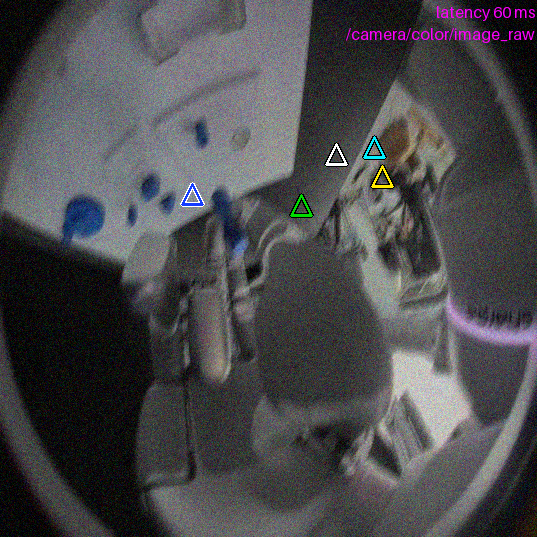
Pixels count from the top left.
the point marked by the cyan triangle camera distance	1533 mm
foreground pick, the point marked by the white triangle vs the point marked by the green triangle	the point marked by the white triangle
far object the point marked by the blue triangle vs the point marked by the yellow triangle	the point marked by the yellow triangle
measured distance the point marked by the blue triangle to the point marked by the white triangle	275 mm
